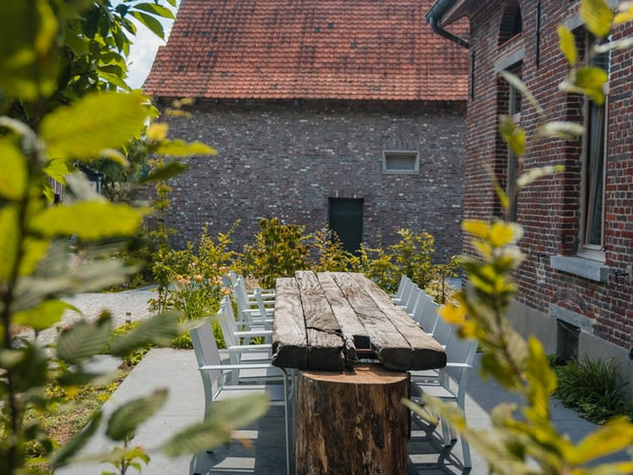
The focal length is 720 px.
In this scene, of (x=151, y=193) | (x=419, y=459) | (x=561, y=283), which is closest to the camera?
(x=419, y=459)

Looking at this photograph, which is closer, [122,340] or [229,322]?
[122,340]

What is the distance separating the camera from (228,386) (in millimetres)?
5125

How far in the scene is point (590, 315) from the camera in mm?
7045

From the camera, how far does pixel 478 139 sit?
1064 centimetres

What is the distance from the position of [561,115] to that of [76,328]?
25.5 feet

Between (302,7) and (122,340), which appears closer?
(122,340)

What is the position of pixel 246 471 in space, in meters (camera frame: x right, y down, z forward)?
(-0.47, 1.56, 4.80)

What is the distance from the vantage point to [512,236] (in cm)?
78

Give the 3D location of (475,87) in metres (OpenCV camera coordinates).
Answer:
(2.38, -2.25, 10.90)

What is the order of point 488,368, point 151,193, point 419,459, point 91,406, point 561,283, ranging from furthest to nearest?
point 151,193, point 561,283, point 91,406, point 419,459, point 488,368

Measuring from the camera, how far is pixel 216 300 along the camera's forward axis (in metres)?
9.95

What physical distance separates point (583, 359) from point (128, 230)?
7.07 metres

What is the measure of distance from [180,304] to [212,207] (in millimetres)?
9448

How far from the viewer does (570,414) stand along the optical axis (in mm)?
6002

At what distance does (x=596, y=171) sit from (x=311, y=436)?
4.89 m

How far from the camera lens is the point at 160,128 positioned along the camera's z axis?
957 millimetres

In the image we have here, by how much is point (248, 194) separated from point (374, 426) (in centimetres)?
1503

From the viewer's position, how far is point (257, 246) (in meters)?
11.2

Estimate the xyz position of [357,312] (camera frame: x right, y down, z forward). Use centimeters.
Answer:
(33, 59, 573)

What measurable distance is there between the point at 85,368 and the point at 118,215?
10.3 inches

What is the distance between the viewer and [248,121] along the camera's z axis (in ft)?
61.3

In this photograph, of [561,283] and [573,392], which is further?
[561,283]
